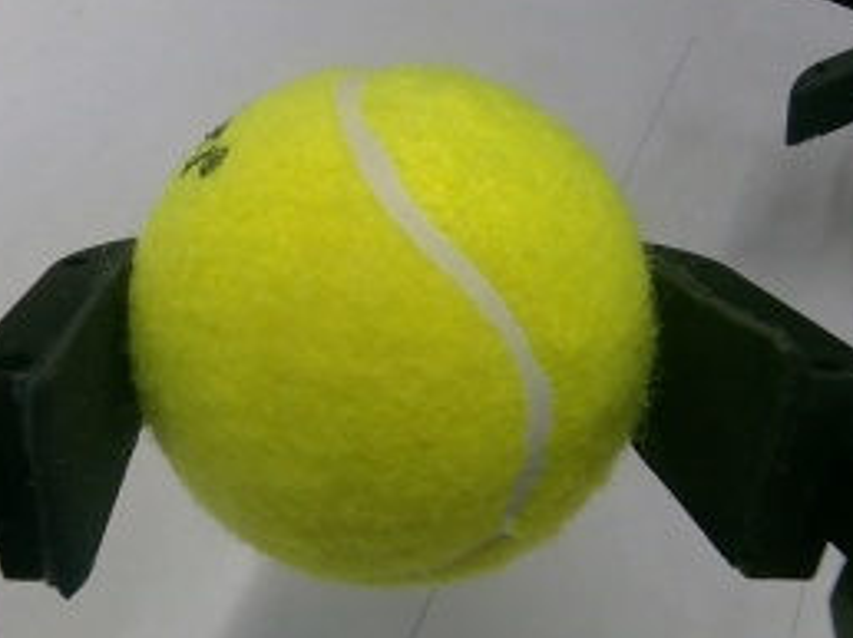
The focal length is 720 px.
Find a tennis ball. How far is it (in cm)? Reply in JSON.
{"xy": [395, 322], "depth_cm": 6.0}
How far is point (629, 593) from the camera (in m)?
0.197
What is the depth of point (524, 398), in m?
0.062
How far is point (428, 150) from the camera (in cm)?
6.2
